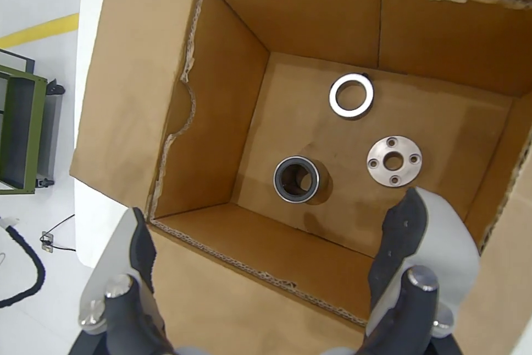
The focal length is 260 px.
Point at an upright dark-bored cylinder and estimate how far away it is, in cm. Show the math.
Pixel: (295, 180)
Endpoints: (287, 201), (306, 158)
Span in pixels = sqrt((306 - 287)^2 + (201 - 158)^2) = 47 px
Physical span: about 5.1 cm
Distance from the camera = focal length * physical span / span in pixels = 260 * 5.1 / 47 = 28.2 cm
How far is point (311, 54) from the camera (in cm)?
31.3
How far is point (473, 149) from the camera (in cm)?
27.4
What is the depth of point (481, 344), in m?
0.146
